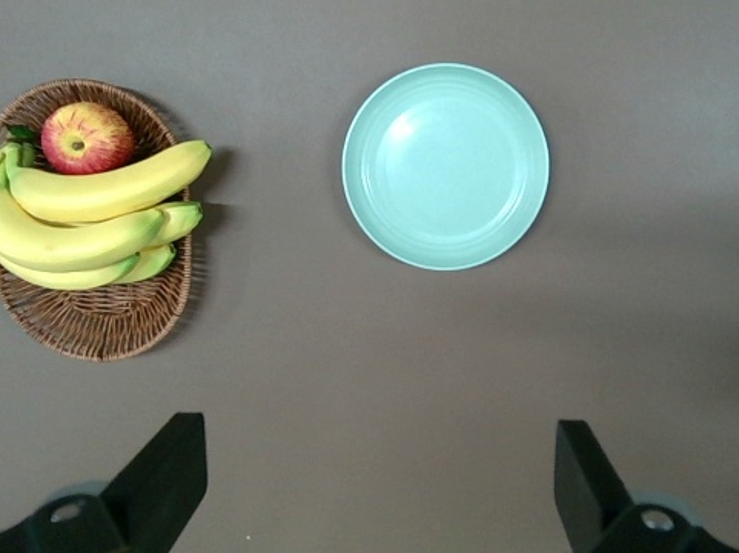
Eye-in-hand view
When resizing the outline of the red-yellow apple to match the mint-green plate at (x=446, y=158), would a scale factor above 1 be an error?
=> No
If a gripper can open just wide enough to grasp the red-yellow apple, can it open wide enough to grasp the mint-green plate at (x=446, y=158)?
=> No
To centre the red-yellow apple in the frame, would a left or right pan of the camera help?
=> Left
